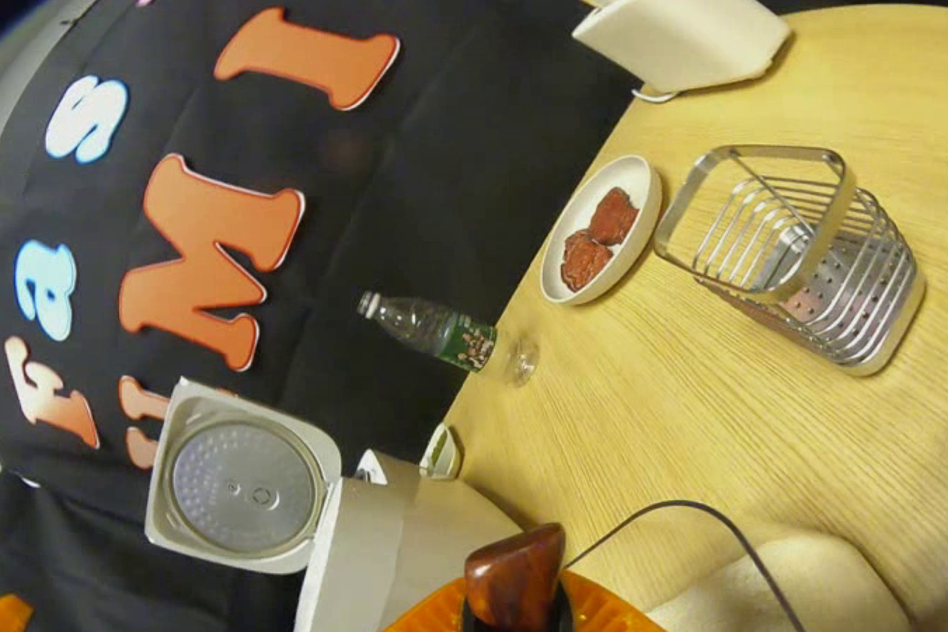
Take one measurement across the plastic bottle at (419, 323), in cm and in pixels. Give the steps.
Real size ≈ 15.5 cm
Opposite edges: (361, 298), (490, 354)
Size in pixels = √((490 − 361)² + (354 − 298)²) = 141 px
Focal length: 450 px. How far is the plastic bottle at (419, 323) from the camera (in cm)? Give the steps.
Depth = focal length × real size / size in pixels = 450 × 15.5 / 141 = 49.5 cm
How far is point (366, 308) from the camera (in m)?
0.460
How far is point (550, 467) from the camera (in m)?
0.419
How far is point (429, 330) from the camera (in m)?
0.468
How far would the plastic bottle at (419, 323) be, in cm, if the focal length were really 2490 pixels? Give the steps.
Depth = focal length × real size / size in pixels = 2490 × 15.5 / 141 = 273.7 cm
